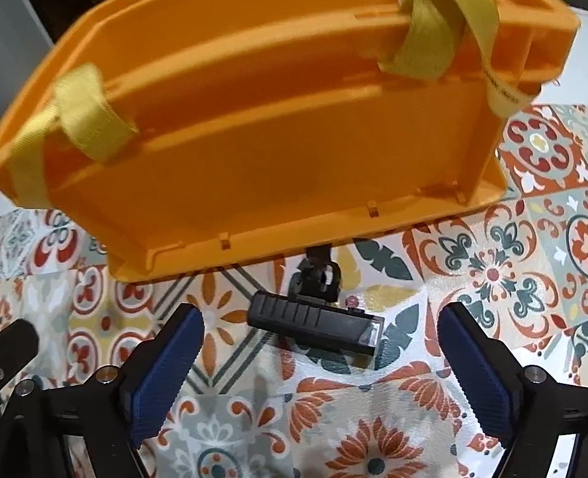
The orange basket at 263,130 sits 12.1 cm from the camera.
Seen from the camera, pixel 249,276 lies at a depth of 21.4 cm.
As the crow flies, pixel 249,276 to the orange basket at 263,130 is 11.6 cm.
